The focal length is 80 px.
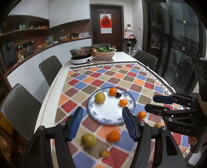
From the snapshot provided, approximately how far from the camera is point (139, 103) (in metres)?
0.348

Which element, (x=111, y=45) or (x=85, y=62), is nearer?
(x=85, y=62)

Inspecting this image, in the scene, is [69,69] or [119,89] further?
[69,69]

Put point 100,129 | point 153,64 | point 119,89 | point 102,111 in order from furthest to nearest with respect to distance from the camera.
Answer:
point 153,64 → point 119,89 → point 102,111 → point 100,129

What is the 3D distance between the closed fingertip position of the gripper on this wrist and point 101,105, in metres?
0.223

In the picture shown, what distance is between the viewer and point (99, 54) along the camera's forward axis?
29.16 inches

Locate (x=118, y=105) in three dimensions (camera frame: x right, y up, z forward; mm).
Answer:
(72, -79, 346)

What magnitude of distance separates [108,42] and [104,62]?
174.7 centimetres

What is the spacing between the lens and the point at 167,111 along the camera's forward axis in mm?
89

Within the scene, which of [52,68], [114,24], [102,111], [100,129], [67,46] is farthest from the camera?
[114,24]

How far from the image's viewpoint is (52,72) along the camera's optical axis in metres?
0.735

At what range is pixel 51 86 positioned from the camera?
0.496 metres

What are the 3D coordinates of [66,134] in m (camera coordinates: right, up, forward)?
(-0.034, -0.044, 0.060)

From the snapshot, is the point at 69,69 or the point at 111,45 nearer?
the point at 69,69

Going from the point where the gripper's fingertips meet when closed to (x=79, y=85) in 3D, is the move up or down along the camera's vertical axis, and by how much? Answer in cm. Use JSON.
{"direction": "up", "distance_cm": 4.6}

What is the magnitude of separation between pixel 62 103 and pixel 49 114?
94mm

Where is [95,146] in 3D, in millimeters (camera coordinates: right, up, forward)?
(-22, -194, 211)

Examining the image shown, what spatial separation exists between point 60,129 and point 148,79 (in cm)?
59.5

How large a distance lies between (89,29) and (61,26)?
2.541ft

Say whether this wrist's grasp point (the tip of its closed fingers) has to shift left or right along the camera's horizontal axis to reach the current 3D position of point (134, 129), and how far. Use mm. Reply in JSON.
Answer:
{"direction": "right", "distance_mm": 30}

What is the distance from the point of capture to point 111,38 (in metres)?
2.060

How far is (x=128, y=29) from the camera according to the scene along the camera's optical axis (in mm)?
1774

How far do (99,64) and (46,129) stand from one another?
724 millimetres

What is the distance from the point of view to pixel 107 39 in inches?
80.90

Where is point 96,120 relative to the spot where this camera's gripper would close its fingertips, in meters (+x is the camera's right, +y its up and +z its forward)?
(-0.024, -0.087, 0.151)

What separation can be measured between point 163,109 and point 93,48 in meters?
0.912

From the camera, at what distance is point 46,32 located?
53.18 inches
